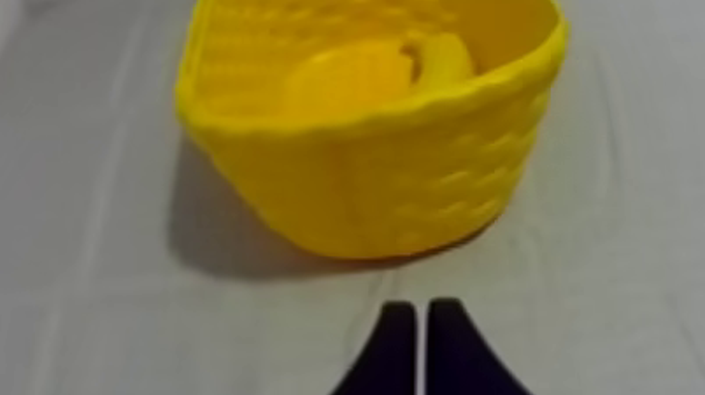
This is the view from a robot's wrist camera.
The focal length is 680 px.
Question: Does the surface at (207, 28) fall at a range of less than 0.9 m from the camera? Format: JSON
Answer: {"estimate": true}

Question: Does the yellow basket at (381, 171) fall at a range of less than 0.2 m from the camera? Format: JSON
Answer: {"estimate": false}

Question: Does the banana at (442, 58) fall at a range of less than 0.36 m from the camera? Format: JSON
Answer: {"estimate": false}

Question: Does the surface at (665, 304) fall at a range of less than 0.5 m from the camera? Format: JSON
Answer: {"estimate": true}

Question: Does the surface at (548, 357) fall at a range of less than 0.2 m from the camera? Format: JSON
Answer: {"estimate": false}

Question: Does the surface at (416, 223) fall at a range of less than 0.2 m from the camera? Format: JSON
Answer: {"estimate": false}

